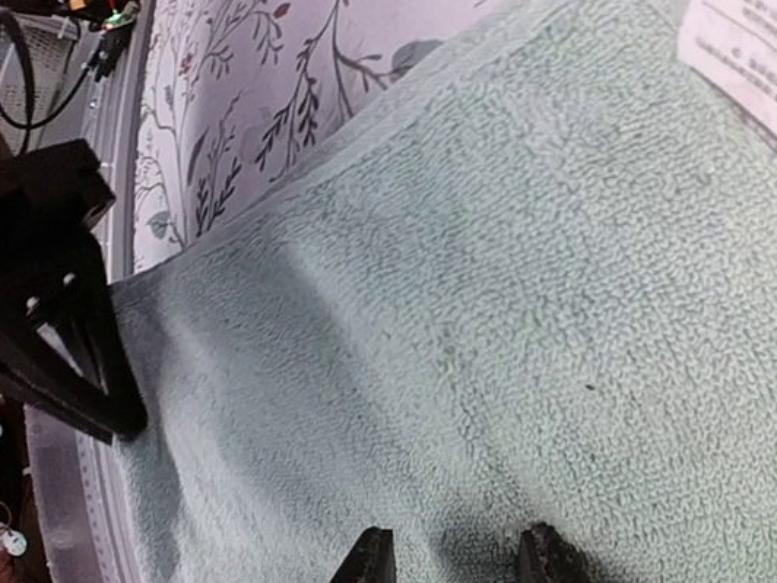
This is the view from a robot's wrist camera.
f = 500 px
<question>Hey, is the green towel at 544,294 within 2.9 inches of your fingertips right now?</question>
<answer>yes</answer>
